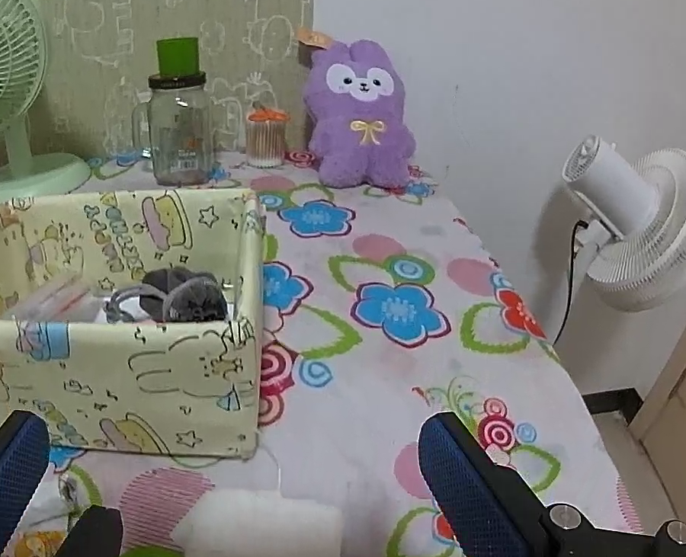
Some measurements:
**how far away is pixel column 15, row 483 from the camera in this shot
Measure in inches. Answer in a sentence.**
From the lens, pixel column 15, row 483 is about 2.9 inches away.

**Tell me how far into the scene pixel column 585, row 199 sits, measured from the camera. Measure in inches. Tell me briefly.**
Pixel column 585, row 199 is at a depth of 26.2 inches.

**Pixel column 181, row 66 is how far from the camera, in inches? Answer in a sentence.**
From where the picture was taken, pixel column 181, row 66 is about 19.6 inches away.

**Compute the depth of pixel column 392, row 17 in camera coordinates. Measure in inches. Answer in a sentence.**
From the lens, pixel column 392, row 17 is about 24.5 inches away.

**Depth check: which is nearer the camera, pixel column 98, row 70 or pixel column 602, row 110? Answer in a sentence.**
Between pixel column 98, row 70 and pixel column 602, row 110, the one closer to the camera is pixel column 98, row 70.

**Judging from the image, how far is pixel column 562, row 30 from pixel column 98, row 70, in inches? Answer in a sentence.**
Taking depth into account, pixel column 562, row 30 and pixel column 98, row 70 are 29.8 inches apart.

